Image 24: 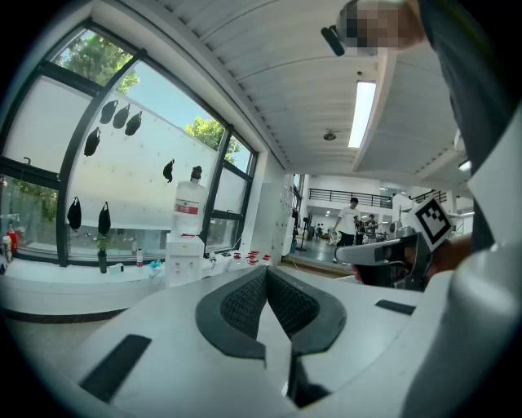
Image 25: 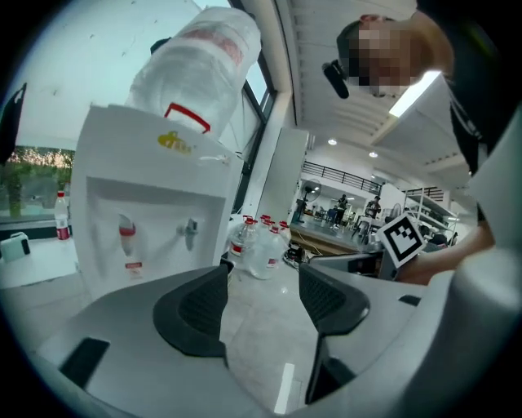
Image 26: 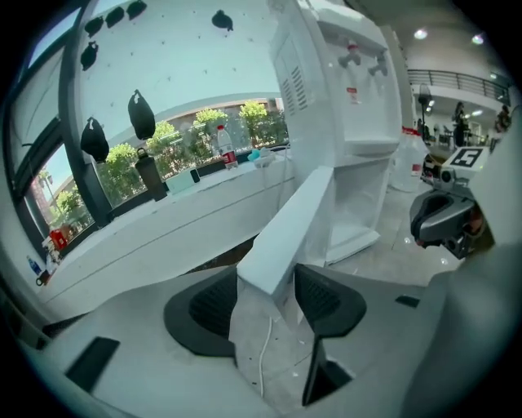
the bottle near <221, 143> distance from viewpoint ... 55 cm
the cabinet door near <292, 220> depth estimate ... 12 cm
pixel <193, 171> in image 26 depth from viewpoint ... 50 cm
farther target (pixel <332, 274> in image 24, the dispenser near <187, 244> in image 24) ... pixel <332, 274> in image 24
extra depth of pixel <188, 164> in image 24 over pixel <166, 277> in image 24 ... 66 cm
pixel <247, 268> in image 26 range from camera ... 9 cm
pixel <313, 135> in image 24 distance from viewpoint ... 214 cm
